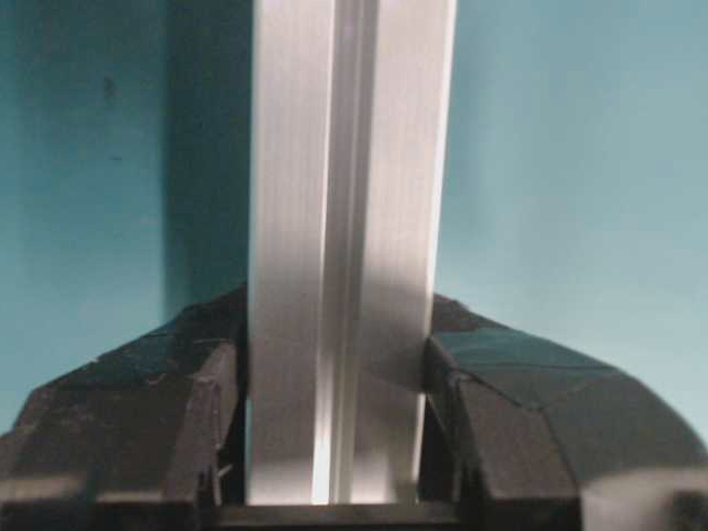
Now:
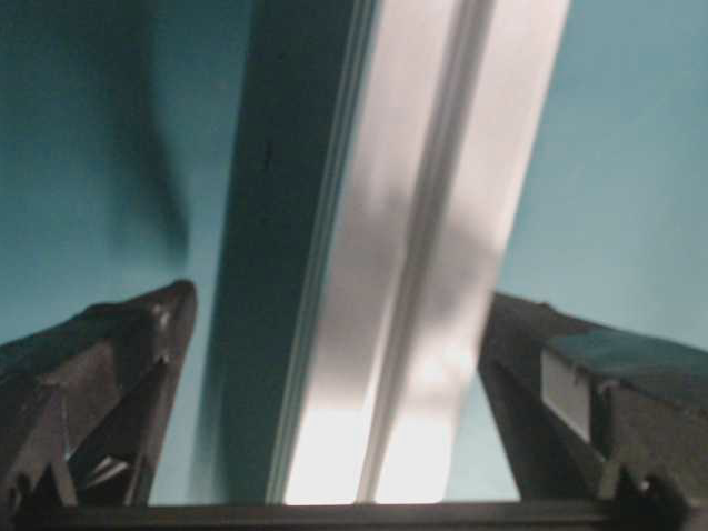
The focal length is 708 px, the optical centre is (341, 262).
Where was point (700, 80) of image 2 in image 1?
out of view
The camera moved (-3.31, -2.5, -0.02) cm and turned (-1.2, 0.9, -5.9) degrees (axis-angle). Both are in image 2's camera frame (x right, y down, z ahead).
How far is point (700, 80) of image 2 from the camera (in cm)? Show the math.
Match in image 1: out of view, so can't triangulate
Depth ≈ 19.0 cm
